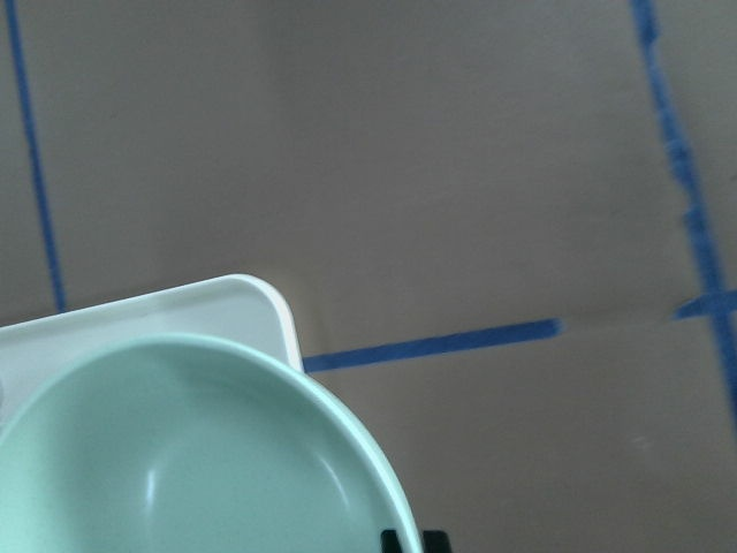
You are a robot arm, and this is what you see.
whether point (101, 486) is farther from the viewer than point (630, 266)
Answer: no
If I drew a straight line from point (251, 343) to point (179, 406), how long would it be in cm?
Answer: 12.4 cm
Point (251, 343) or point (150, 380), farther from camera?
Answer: point (251, 343)
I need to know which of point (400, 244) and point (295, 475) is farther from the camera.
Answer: point (400, 244)
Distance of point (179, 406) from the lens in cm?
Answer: 20.3 cm
